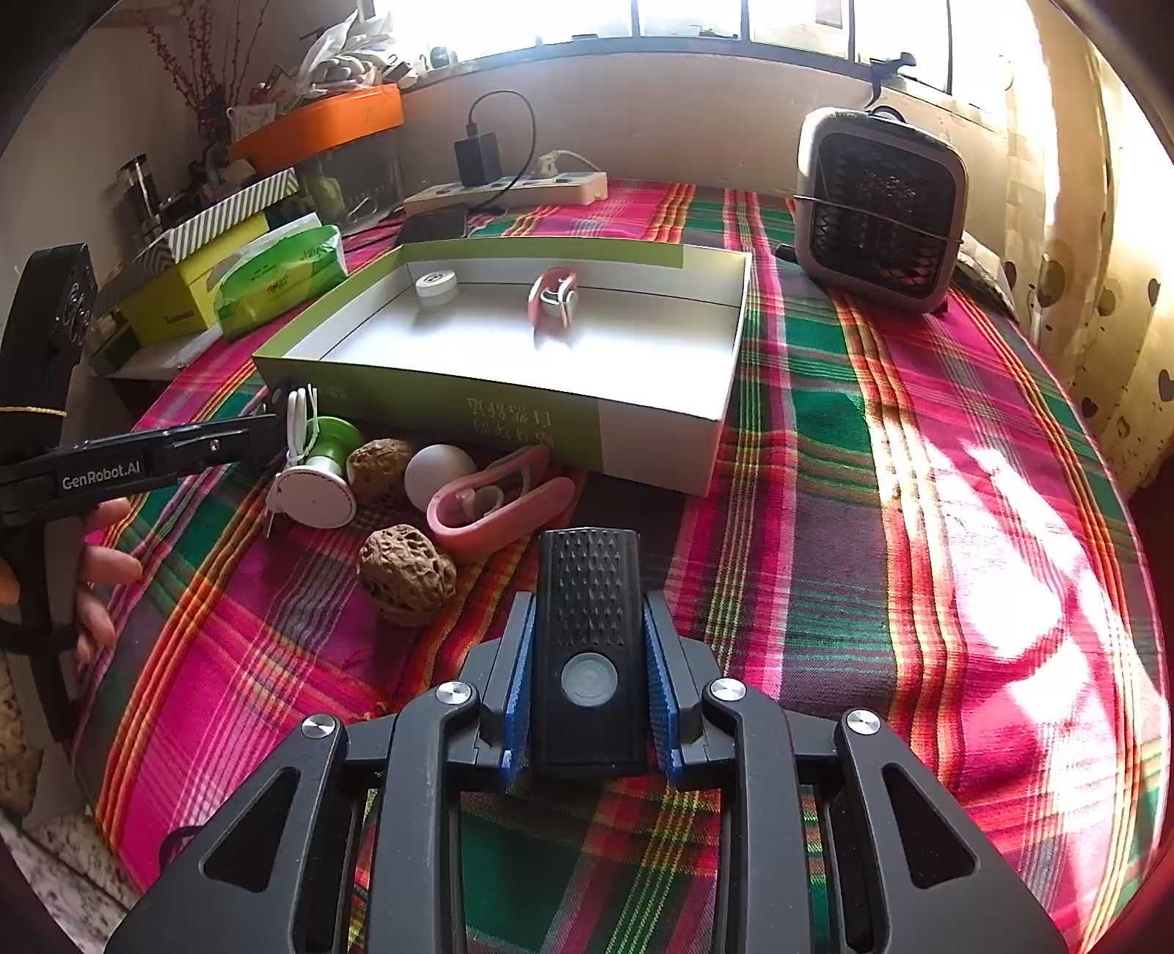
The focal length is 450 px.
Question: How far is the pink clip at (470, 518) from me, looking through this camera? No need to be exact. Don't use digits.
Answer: Fourteen centimetres

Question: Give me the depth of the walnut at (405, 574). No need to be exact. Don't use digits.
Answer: Eleven centimetres

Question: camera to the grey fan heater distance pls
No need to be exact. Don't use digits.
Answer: Nineteen centimetres

